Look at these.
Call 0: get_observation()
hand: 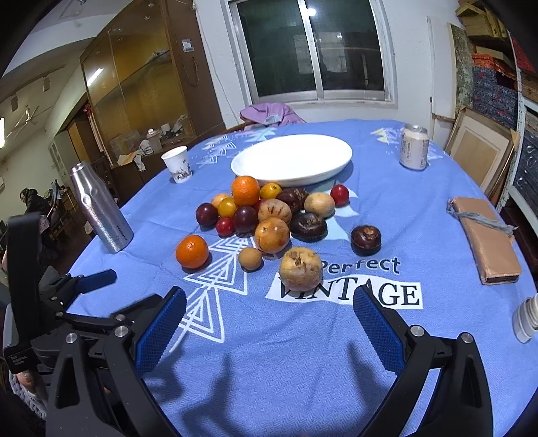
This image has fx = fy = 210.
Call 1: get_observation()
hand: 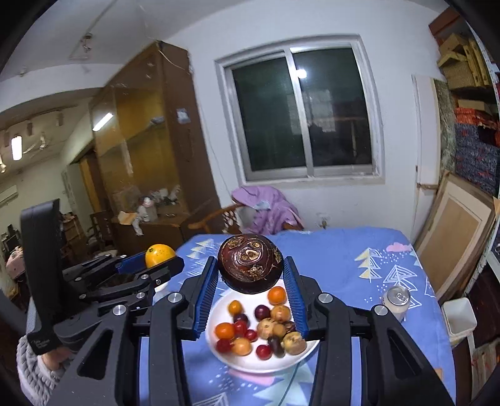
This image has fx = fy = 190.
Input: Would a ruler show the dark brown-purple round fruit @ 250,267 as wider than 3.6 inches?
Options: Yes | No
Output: No
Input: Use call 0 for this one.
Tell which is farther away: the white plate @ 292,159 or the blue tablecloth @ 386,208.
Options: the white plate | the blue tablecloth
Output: the white plate
